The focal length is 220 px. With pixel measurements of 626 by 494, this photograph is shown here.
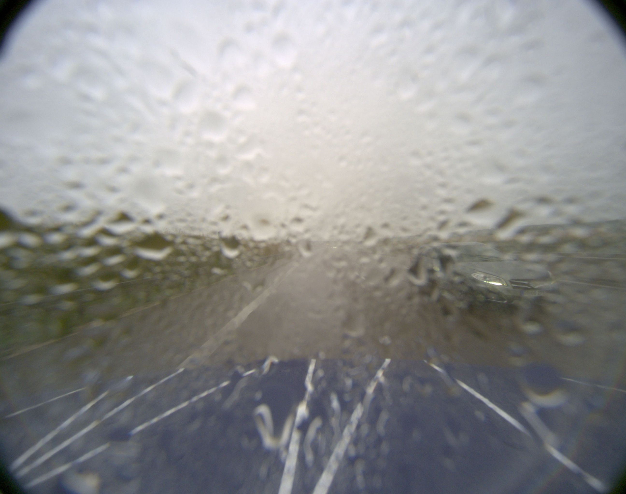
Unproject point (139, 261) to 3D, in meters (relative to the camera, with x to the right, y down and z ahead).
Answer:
(-9.40, 0.62, 11.84)

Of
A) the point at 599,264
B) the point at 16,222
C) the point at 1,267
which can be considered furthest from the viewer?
the point at 16,222

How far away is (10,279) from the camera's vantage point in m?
6.53

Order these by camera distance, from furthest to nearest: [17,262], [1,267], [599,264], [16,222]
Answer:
1. [16,222]
2. [599,264]
3. [17,262]
4. [1,267]

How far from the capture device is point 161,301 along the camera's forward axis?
727cm

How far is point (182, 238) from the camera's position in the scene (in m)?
19.6

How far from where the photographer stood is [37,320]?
13.3ft

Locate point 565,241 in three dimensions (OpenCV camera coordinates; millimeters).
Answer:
(32103, -970, 28048)

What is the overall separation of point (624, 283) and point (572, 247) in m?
25.1

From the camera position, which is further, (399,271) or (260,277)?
(260,277)

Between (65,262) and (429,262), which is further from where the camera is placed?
(65,262)

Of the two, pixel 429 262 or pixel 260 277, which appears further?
pixel 260 277

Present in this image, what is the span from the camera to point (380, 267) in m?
12.4

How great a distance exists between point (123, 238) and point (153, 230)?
12.6 ft

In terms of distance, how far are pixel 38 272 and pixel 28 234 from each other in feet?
10.3

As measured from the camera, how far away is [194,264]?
51.5ft

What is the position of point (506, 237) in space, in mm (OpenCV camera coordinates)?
(33473, -2066, 38277)

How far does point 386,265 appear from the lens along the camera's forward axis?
1127cm

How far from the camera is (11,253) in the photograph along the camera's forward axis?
7.67m

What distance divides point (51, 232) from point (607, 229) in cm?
5413

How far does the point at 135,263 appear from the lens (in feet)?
38.0

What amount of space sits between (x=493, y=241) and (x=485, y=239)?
3.20 m

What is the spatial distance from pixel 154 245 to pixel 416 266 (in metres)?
15.7
